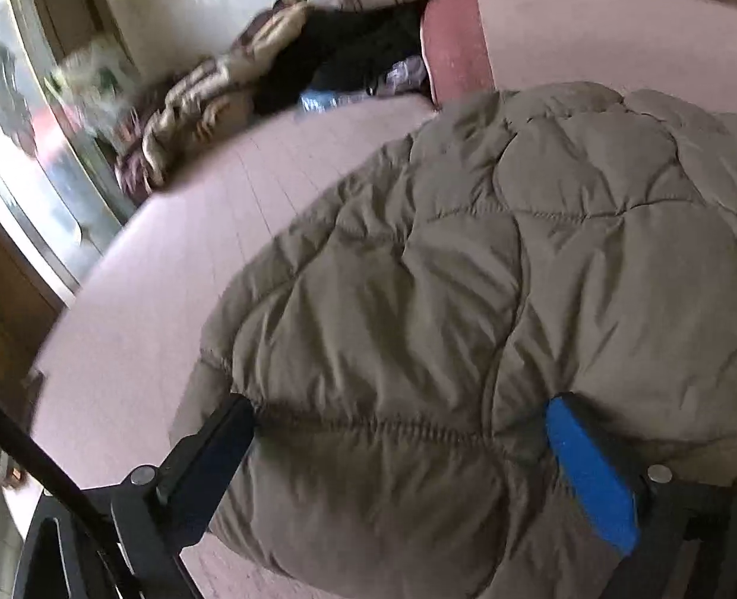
Query: Estimate the distance from the camera to pixel x=347, y=426. [inches]
Result: approx. 4.0in
Query: Is pixel x=554, y=241 nearer the camera than pixel x=90, y=265, or is it the reverse?
Result: pixel x=554, y=241
Query: How far away from the viewer does pixel x=515, y=425 sit in inches?
Result: approx. 3.5in
Query: is pixel x=537, y=47 closer than 8in to the camera
True or false?
Result: false
Query: What's the length of the vector from pixel x=554, y=241 to pixel x=515, y=425 in inches?
Result: approx. 2.6in
Query: Please determine whether pixel x=448, y=577 is closer to the camera than pixel x=501, y=170. True or false?
Result: true
